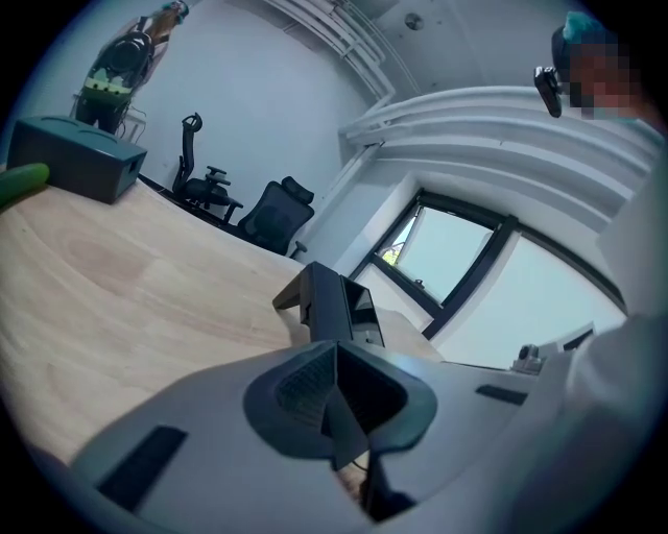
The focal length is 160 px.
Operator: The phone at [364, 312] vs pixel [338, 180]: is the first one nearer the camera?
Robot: yes
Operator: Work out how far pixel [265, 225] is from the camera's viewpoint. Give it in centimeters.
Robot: 124.8 cm
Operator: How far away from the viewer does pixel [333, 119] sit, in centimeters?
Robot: 158.8 cm
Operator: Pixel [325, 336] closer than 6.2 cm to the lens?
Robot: no
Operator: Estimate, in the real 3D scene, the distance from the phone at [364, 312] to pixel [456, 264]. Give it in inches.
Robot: 51.6 in
